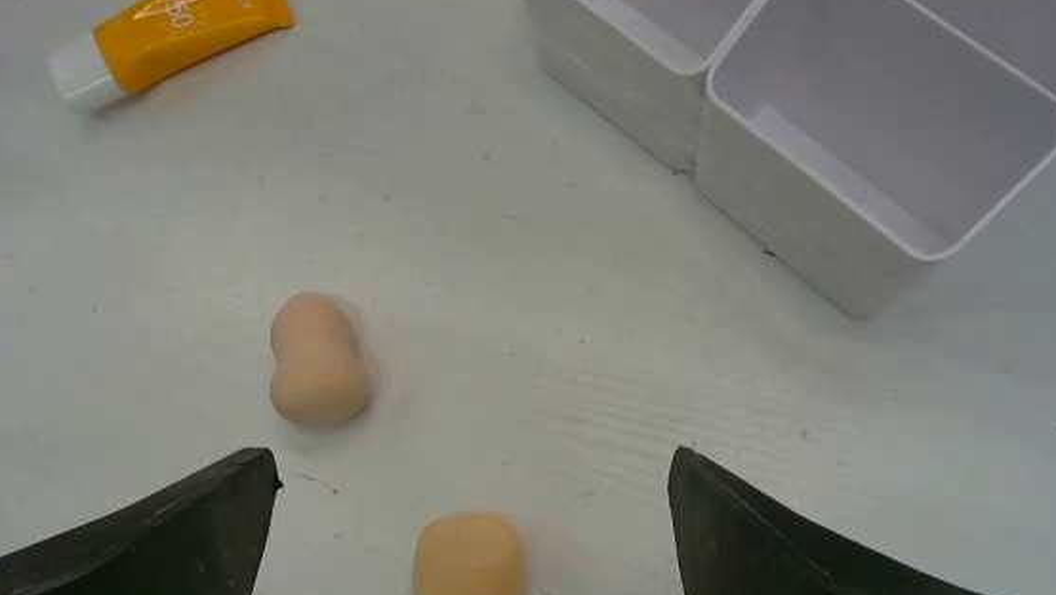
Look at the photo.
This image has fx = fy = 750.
How wide does the hand have to open to take the waisted sponge at pixel 317,359? Tell me briefly. About 3.4cm across.
How far does the waisted sponge at pixel 317,359 extend at its longest? Tell me briefly. Estimated 5.5cm.
Please give distance of the beige teardrop sponge at pixel 467,588 from the waisted sponge at pixel 317,359. Tell me briefly. Somewhere around 10.4cm.
How far does the beige teardrop sponge at pixel 467,588 lie from the point of view of this shot? Tell me briefly. 26.2cm or so.
